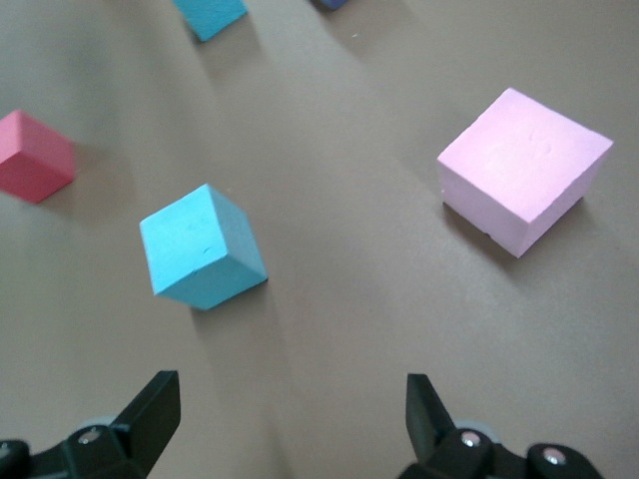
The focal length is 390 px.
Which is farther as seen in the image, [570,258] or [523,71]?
[523,71]

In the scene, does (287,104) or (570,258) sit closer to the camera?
(570,258)

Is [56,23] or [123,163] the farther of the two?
[56,23]

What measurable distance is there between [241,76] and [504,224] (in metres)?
0.297

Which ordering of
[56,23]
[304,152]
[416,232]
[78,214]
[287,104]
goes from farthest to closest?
[56,23] > [78,214] > [287,104] > [304,152] > [416,232]

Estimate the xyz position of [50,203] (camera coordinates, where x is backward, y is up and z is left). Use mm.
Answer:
(-423, 42, 300)

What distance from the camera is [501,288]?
0.244 metres

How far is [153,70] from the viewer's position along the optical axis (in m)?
0.441

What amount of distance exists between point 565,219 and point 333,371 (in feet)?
0.592

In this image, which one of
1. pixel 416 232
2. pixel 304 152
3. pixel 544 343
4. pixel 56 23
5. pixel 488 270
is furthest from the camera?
pixel 56 23

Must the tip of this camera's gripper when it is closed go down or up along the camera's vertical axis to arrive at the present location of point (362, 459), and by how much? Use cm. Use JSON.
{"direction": "down", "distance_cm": 7.5}

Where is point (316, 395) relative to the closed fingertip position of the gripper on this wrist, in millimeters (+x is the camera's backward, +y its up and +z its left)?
(-96, -44, -7)

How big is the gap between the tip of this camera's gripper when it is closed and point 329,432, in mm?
108

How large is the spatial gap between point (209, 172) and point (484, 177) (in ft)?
0.810

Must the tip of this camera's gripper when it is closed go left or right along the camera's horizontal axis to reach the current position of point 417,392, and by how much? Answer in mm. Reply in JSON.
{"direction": "right", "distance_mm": 43}

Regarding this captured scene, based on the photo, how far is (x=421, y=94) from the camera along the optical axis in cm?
31.2

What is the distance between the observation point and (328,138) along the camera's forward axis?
327mm

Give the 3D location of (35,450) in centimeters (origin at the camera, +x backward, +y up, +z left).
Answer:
(-31.9, -17.4, 23.9)

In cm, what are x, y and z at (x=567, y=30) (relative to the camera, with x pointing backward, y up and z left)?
(-28.8, 15.9, -18.5)

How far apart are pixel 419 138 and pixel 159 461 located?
311mm

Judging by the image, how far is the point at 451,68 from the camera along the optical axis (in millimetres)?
311

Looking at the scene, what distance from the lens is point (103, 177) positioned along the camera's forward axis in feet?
1.337

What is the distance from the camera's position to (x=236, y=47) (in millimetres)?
407

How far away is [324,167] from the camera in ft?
1.046

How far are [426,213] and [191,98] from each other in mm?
279

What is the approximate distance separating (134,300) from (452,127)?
30.3 cm

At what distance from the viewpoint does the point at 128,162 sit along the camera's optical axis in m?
0.403
